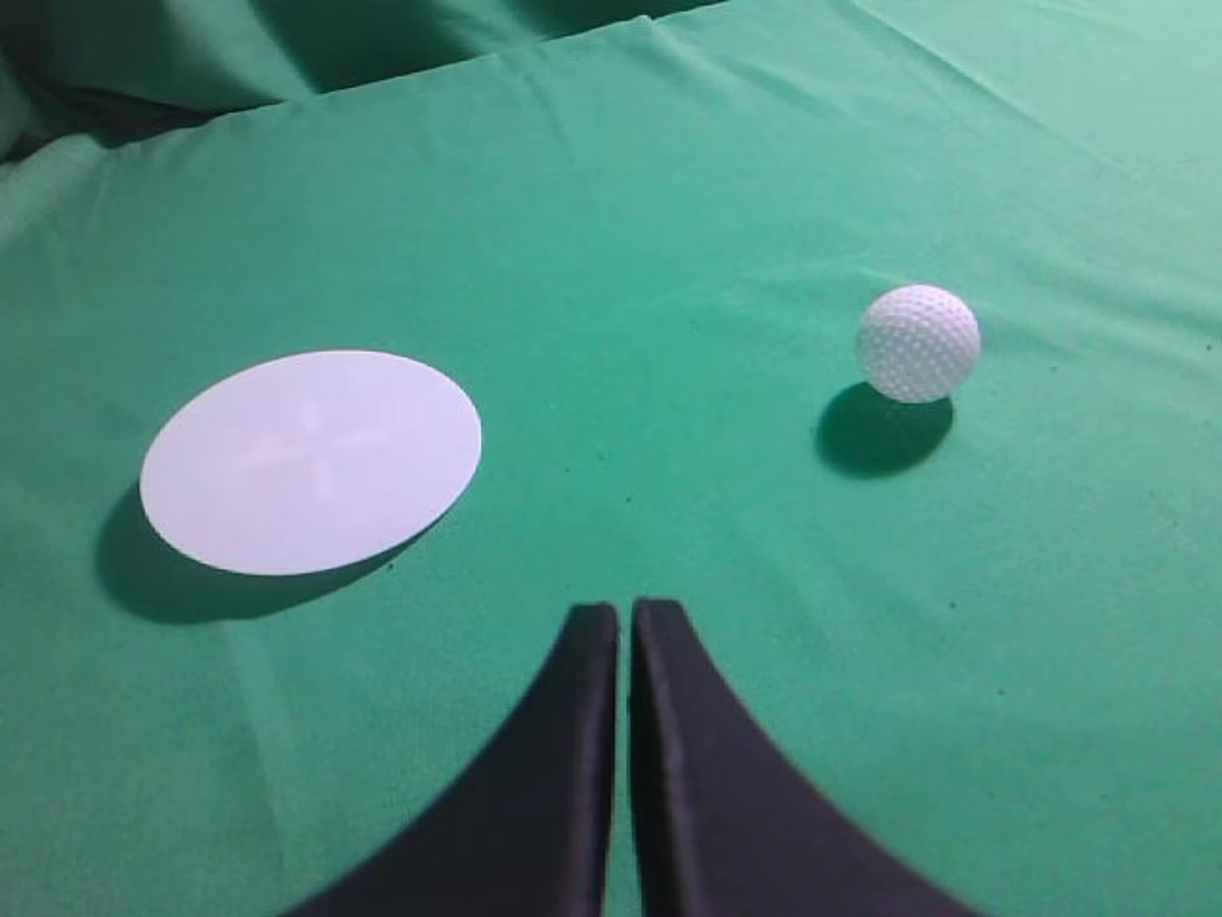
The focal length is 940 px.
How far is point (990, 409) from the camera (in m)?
0.324
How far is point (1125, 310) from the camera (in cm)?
35.5
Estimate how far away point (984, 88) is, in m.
0.521
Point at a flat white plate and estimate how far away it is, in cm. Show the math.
Position in the image: (308, 461)
Endpoints: (145, 514), (476, 410)
Size in pixels = √((476 − 145)² + (514 − 410)²) = 347 px
Physical size ≈ 11.9 cm
Depth = focal length × physical size ÷ size in pixels = 940 × 11.9 ÷ 347 = 32.2 cm
